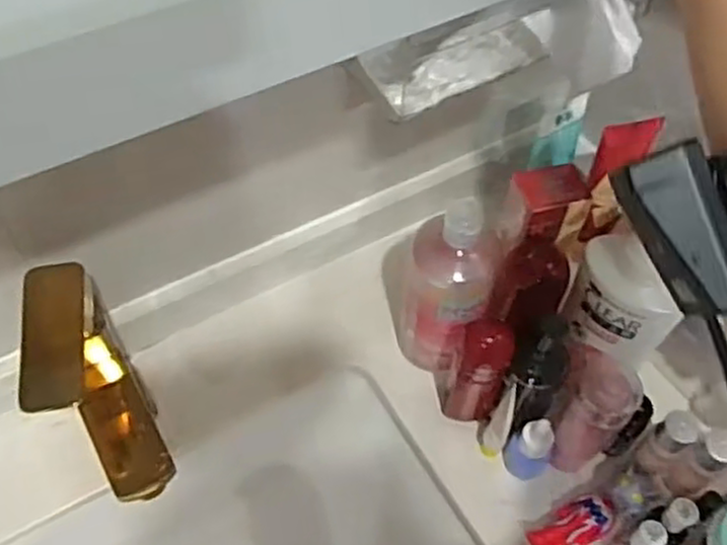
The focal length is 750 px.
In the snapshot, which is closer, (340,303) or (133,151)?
(133,151)

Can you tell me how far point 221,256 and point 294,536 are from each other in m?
0.276

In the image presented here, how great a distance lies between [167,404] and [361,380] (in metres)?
0.184

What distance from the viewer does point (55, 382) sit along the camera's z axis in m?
0.463

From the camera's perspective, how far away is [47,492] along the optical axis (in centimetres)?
62.0

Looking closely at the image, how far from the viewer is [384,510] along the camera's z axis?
2.195 ft

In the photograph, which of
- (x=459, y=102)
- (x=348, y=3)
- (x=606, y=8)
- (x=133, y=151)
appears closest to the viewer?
(x=348, y=3)

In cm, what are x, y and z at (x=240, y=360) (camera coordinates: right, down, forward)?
(-11.4, 8.2, 70.1)

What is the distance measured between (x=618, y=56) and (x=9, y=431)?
547 millimetres

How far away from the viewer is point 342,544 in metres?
0.688

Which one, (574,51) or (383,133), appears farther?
(383,133)

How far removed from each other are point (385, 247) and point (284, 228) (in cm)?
9.9

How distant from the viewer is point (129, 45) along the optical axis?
0.304m

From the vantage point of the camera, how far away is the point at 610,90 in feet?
2.194

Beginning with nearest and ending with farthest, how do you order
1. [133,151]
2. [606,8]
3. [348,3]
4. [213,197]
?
1. [348,3]
2. [606,8]
3. [133,151]
4. [213,197]

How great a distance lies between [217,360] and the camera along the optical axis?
699 mm

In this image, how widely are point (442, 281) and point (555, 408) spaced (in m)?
0.130

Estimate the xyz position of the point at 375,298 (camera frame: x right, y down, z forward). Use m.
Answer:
(0.011, 0.024, 0.696)

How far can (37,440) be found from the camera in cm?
62.3

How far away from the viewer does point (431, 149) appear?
687 millimetres

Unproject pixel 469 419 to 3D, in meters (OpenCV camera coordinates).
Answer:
(0.091, 0.126, 0.637)

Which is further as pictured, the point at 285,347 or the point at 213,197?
the point at 285,347

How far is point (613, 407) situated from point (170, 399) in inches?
15.67
